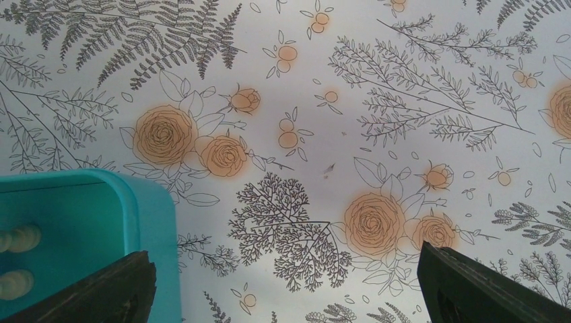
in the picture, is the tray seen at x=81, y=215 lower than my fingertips No.
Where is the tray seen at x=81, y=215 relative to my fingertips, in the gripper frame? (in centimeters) 12.8 cm left, 3.1 cm down and 6.8 cm forward.
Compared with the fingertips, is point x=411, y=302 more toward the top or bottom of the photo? Bottom.
